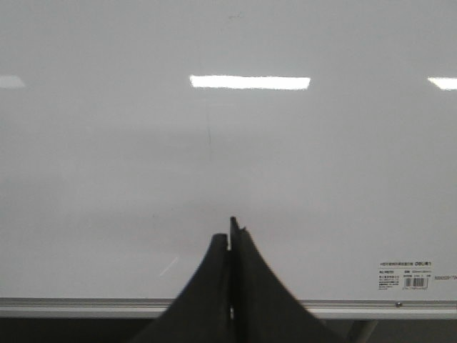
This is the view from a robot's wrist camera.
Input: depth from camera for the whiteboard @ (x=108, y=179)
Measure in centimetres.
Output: 30.7 centimetres
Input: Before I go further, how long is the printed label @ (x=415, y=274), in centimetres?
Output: 5.1 centimetres
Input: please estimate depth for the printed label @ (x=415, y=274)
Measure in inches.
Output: 13.2 inches
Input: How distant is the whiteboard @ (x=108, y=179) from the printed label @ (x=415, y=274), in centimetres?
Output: 29.8 centimetres
